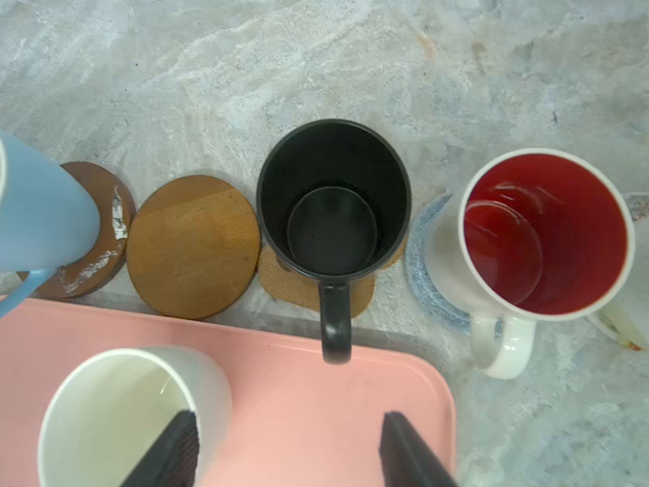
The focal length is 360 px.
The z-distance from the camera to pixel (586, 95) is 30 cm.
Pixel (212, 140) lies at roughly 30 cm from the camera.
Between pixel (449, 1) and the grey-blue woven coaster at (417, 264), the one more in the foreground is the grey-blue woven coaster at (417, 264).
